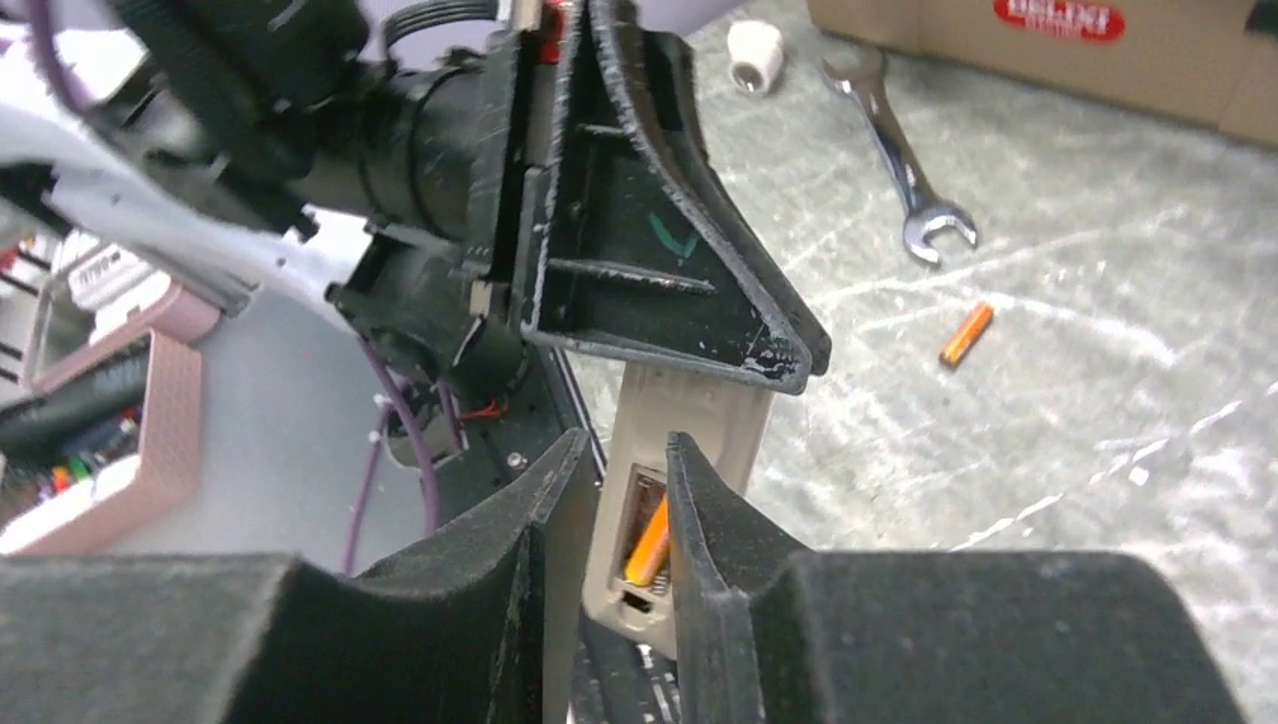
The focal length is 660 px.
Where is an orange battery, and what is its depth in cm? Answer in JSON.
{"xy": [978, 320], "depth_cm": 38.6}
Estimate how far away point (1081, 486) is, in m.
0.335
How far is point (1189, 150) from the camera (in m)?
0.397
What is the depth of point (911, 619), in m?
0.031
